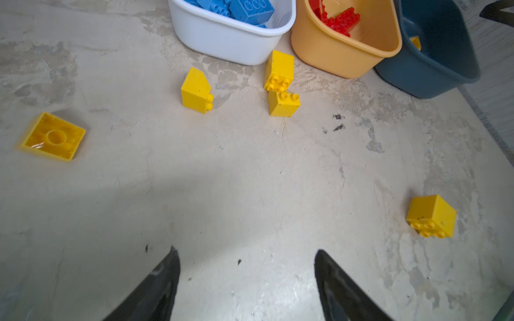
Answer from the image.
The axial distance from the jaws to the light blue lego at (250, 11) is 9.6 inches.
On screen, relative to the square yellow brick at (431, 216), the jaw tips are lower.
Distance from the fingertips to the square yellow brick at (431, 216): 10.5 inches.
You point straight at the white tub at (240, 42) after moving 0.2 inches to the left and 4.1 inches up.
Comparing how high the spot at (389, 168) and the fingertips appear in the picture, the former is higher.
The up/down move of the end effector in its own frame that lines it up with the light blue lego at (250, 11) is 5.6 inches up.
